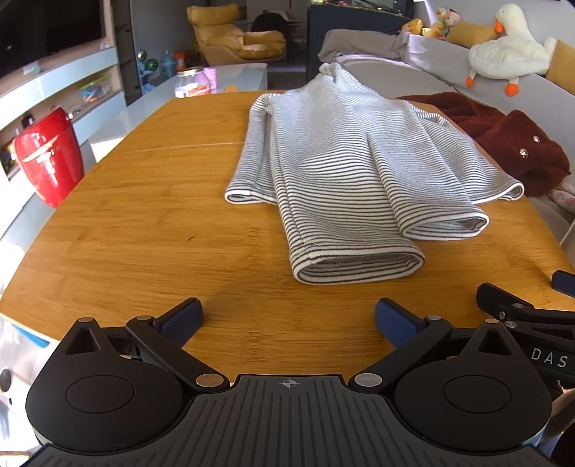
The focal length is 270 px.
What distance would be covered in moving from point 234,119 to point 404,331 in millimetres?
371

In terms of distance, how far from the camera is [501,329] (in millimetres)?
71

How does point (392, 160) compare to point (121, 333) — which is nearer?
point (121, 333)

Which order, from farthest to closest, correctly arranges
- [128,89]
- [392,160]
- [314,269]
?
[128,89] → [392,160] → [314,269]

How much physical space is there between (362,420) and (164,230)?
20.1 centimetres

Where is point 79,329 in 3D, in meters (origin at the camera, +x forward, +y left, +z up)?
(0.071, 0.076, -0.033)

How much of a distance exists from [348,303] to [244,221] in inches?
4.09

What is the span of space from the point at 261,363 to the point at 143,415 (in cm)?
9.4

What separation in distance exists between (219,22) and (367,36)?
1.485 m

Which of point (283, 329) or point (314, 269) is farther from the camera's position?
point (314, 269)

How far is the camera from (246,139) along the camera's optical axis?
0.959 feet

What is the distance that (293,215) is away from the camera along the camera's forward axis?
0.191 meters

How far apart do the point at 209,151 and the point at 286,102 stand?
0.121 meters

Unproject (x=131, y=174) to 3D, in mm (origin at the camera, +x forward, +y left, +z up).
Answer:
(271, 185, 74)

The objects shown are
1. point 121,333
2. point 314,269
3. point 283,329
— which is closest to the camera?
point 121,333

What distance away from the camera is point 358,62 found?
4.411 ft

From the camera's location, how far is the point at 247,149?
272 millimetres

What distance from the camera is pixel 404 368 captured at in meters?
0.065

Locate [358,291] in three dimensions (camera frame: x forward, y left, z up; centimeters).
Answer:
(16.5, -4.4, -3.4)

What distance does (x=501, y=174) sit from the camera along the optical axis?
0.839 feet

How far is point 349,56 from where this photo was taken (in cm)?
152.8

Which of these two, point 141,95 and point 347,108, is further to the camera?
point 141,95

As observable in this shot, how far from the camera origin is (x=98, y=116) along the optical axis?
182.3cm
